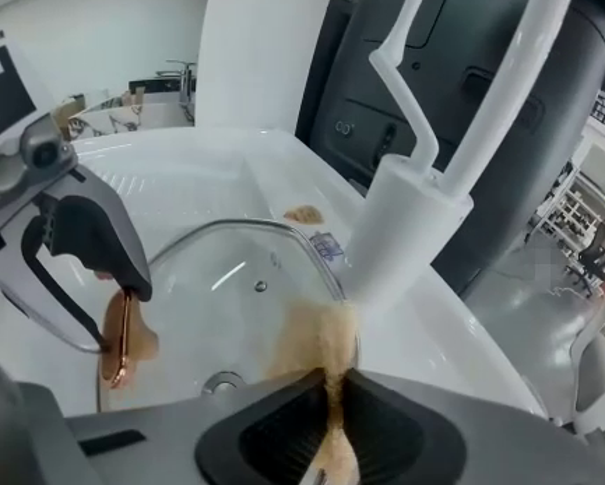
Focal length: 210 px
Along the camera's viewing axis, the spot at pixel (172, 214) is 30.5 centimeters out.
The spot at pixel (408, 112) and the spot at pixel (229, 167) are 38.5 centimeters apart.
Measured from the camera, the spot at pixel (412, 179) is 8.8 centimeters away.
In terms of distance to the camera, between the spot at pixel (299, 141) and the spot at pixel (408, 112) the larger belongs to the spot at pixel (299, 141).
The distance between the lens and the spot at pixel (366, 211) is 12.0 centimeters.
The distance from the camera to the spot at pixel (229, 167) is 41.5 centimeters.
